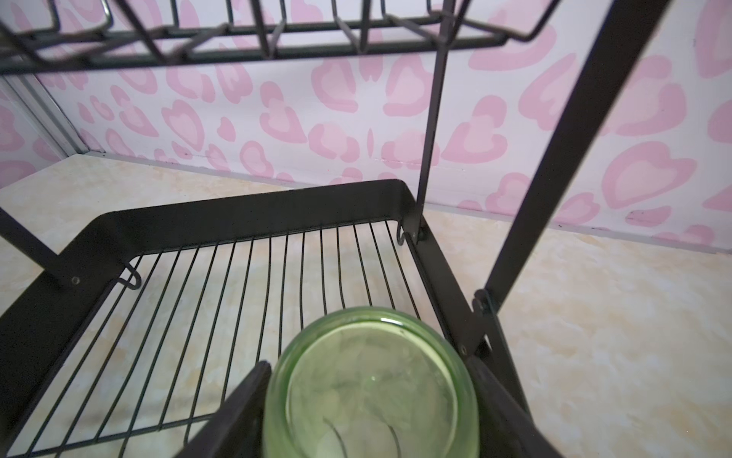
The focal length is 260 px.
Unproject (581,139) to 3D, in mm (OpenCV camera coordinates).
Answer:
(59, -23, 69)

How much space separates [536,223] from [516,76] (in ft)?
0.782

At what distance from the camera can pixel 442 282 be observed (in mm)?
189

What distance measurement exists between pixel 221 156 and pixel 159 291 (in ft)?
0.830

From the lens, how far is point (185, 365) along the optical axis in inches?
7.69

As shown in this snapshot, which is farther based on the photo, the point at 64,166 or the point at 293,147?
the point at 64,166

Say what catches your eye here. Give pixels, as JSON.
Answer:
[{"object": "upturned green cup", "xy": [373, 389]}]

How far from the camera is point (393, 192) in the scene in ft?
0.861

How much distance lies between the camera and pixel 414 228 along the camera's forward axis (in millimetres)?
232

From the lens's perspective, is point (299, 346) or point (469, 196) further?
point (469, 196)

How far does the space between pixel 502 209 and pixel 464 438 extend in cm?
32.6

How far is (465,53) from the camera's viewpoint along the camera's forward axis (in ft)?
0.839

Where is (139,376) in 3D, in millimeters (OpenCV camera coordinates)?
(-167, 102, 191)

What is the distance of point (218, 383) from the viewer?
18.6 cm

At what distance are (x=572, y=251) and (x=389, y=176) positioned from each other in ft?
0.746

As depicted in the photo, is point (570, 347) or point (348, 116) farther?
point (348, 116)

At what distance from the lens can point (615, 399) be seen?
18.1 cm

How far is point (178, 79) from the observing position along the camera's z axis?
14.27 inches
